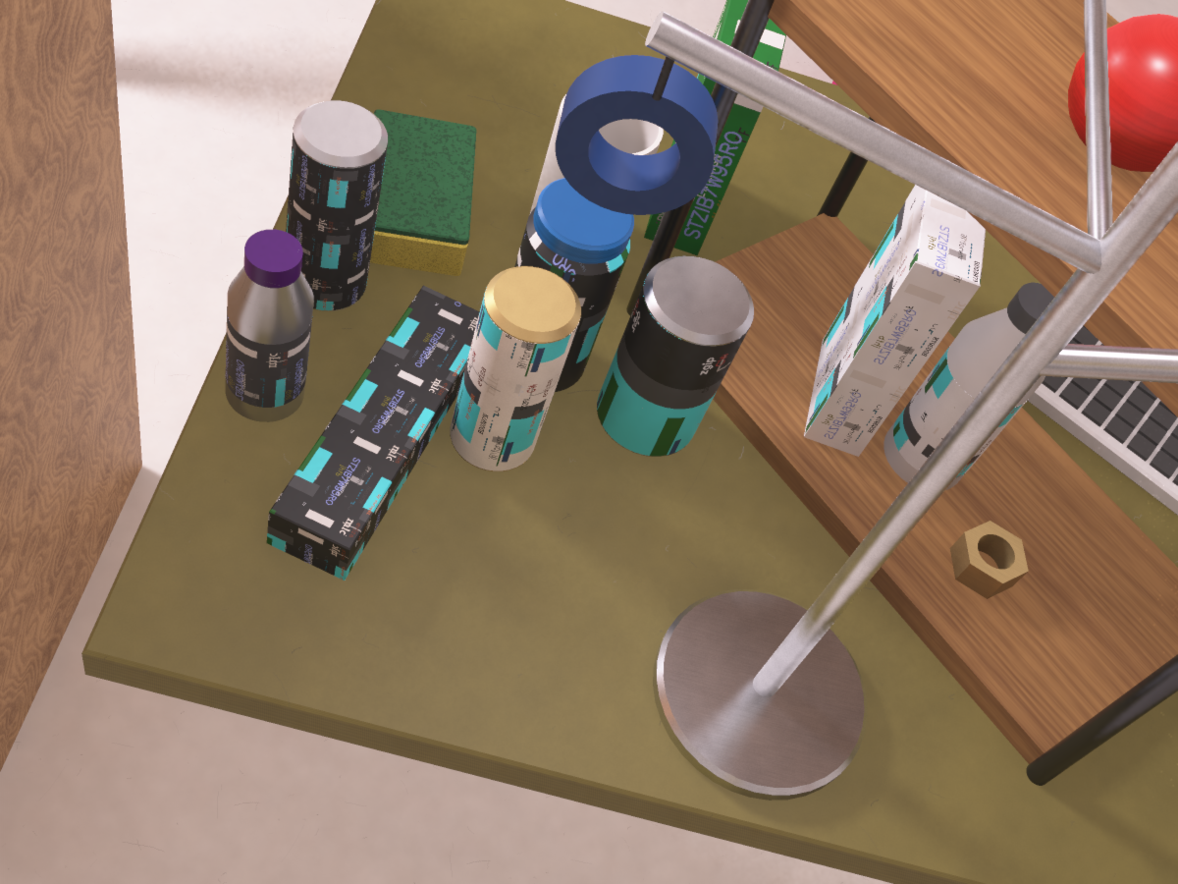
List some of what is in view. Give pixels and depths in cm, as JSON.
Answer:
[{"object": "nut", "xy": [995, 548], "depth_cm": 82.9}]

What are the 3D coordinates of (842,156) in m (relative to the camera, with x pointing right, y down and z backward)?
(0.200, -0.225, -1.052)

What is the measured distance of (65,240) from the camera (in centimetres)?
123.1

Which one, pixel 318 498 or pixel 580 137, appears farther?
pixel 318 498

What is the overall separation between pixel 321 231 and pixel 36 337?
570 mm

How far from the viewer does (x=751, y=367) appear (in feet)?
2.88

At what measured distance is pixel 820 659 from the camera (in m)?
0.77

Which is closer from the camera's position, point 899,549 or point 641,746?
point 641,746

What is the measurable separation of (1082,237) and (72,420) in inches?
46.95

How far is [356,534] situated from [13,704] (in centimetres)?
95.9

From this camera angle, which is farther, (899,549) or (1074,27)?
(899,549)

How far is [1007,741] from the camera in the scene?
2.572 ft

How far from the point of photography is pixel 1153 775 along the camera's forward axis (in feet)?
2.61

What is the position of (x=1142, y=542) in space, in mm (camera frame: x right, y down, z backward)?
(363, 66, -873)

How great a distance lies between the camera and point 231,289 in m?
0.72

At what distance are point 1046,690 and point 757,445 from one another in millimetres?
229

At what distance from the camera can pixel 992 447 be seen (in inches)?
35.02

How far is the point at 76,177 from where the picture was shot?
1213 millimetres
